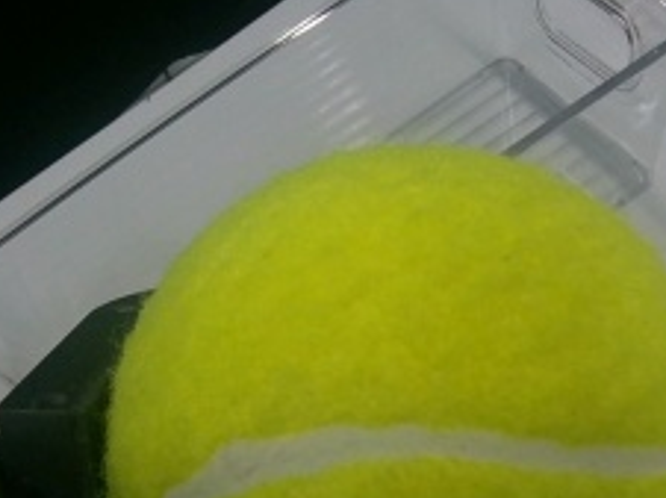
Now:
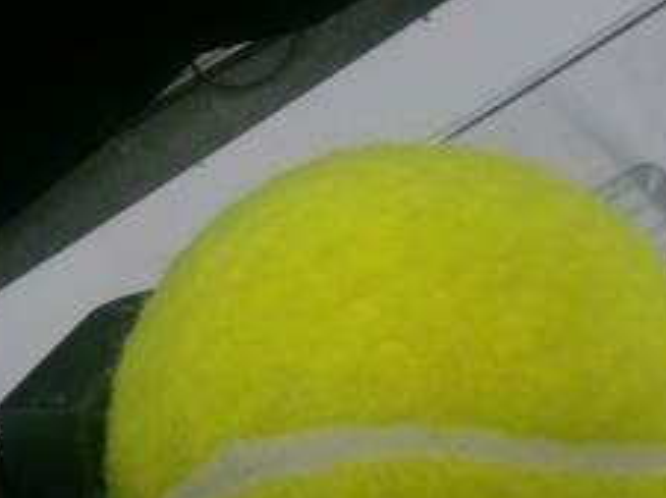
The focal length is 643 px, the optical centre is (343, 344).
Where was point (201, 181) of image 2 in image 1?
[149, 112]
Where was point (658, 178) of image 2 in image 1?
[513, 68]
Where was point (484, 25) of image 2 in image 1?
out of view
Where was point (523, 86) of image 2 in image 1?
out of view
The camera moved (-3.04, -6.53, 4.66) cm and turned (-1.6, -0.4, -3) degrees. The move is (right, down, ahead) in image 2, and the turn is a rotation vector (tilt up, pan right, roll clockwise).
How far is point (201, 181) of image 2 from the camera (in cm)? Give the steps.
In image 1: (149, 112)
Lens distortion: small
With the camera's turn undone = (149, 112) rotated by (1.6, 0.4, 3) degrees = (165, 82)
Disparity in y = 82 - 181 = -99 px
Pixels from centre = 82 - 344 = -262 px
Depth = (focal length × move down - pixels from centre × move ahead) / disparity = (643 × (-6.53) - (-262) × 4.66) / (-99) = (-4198.79 - (-1220.92)) / (-99) = -2977.87 / (-99) = 30.1 cm
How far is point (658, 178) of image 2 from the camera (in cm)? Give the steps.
In image 1: (513, 68)
Lens distortion: small
With the camera's turn undone = (513, 68) rotated by (1.6, 0.4, 3) degrees = (535, 55)
Disparity in x = 535 - 658 = -123 px
Pixels from centre = 535 - 343 = 192 px
Depth = (focal length × move right - pixels from centre × move ahead) / disparity = (643 × (-3.04) - 192 × 4.66) / (-123) = (-1954.72 - 894.72) / (-123) = -2849.44 / (-123) = 23.2 cm
